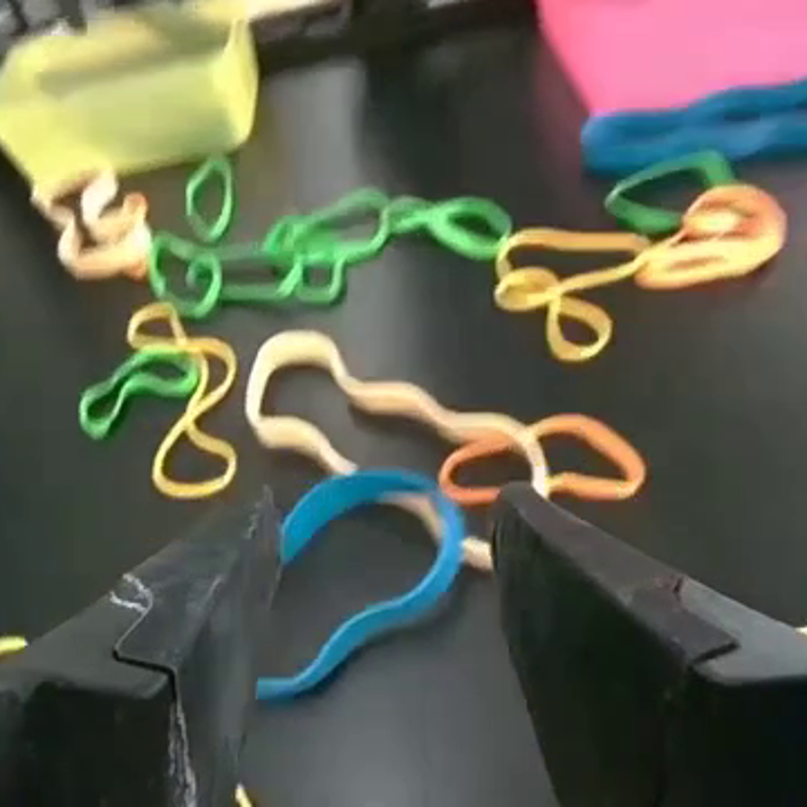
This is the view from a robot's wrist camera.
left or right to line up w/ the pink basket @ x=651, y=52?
right
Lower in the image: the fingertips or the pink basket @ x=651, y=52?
the fingertips
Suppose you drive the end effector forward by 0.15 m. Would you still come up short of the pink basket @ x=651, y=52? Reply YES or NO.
YES
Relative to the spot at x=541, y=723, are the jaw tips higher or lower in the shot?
higher
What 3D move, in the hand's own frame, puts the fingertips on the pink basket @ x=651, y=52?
right by 0.163 m; up by 0.094 m; forward by 0.333 m
